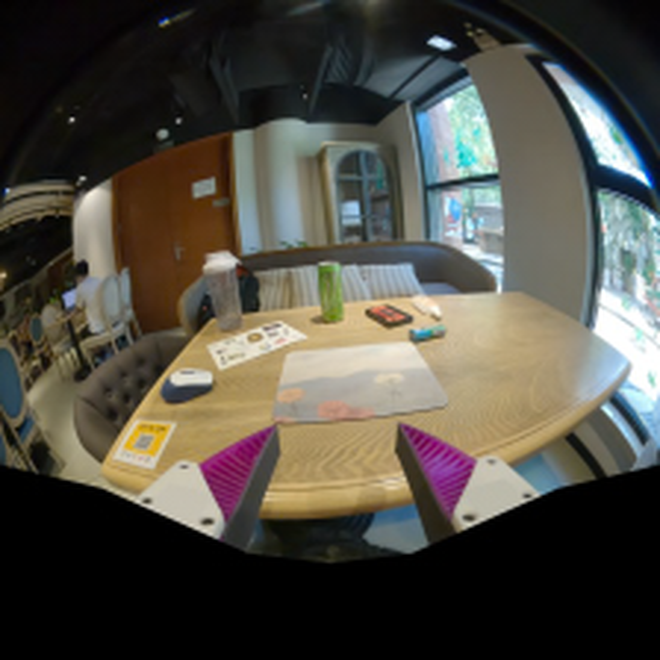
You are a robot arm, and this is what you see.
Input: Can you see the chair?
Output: yes
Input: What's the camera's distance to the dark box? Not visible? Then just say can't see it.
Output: The depth of the dark box is 64.8 centimeters.
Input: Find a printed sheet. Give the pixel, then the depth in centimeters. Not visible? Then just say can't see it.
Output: (254,343), 59.3 centimeters
